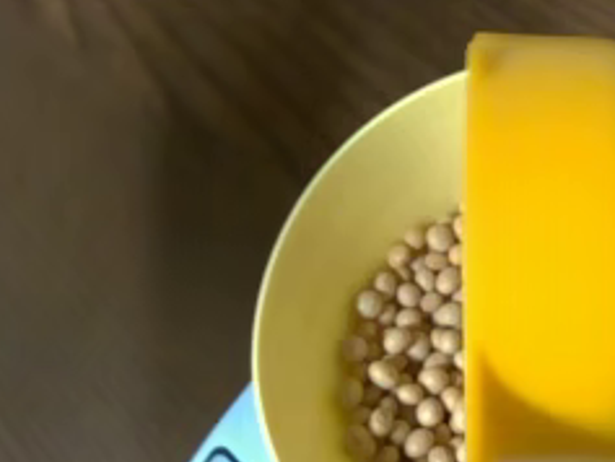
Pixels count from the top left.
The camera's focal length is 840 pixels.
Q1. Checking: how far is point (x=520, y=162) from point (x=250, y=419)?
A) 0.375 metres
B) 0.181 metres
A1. B

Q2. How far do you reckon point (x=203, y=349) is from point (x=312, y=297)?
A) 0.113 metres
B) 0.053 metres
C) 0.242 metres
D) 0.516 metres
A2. A

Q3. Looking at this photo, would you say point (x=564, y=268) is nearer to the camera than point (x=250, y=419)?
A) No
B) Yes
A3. B

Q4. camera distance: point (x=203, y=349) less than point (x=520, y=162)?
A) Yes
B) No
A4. B

